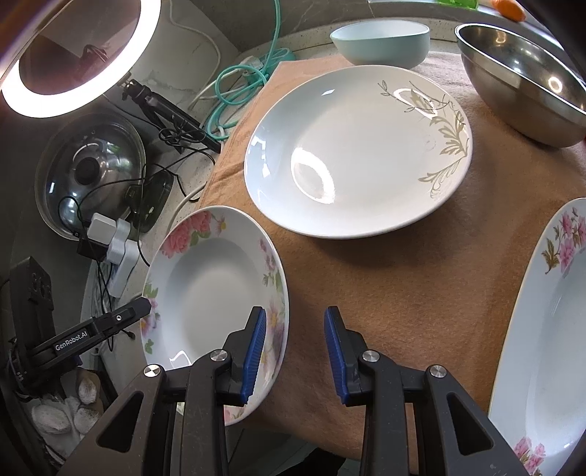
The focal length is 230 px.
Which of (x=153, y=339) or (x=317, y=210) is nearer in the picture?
(x=317, y=210)

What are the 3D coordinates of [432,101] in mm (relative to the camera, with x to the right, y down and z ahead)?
(112, -124, 126)

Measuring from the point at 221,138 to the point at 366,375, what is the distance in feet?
1.181

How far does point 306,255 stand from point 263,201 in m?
0.050

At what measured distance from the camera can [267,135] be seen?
7.41 inches

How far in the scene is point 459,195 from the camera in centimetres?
12.0

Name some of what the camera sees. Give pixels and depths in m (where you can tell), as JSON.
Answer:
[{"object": "glass pot lid", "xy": [91, 172]}, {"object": "steel bowl", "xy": [524, 77]}, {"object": "pale green bowl", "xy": [381, 40]}, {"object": "pink-flowered deep plate", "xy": [215, 293], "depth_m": 0.181}, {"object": "orange towel", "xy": [366, 275], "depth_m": 0.137}]

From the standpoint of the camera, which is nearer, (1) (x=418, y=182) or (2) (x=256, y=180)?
(1) (x=418, y=182)

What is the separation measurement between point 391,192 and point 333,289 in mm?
78

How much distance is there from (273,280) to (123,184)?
1.643 feet

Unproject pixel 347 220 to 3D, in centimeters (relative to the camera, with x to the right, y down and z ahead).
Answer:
(3.3, -2.1, 14.0)

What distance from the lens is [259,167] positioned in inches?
7.12

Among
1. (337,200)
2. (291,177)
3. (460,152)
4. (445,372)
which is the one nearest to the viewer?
(445,372)

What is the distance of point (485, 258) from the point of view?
103 mm

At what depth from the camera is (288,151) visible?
0.191m

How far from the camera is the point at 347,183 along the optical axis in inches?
6.29

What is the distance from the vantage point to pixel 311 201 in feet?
0.552

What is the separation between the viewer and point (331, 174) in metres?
0.168
